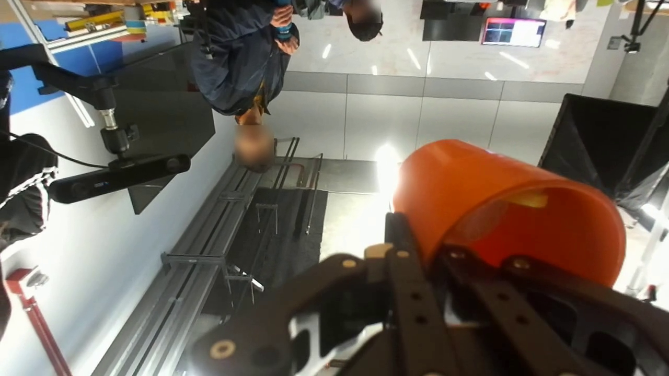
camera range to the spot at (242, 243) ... 3810 mm
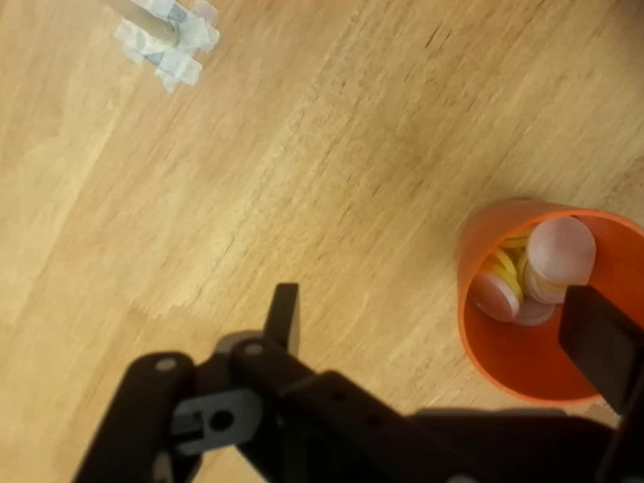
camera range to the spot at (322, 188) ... 263 mm
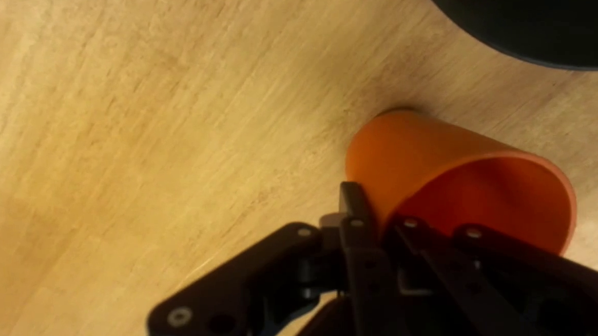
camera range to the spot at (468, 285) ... 91 mm
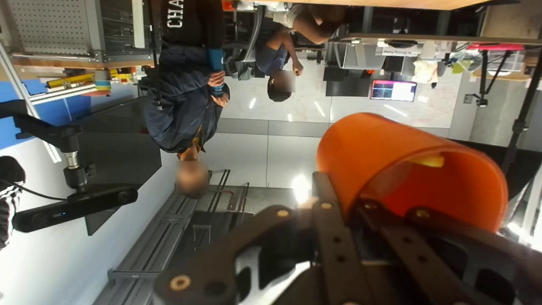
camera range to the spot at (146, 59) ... 2106 mm
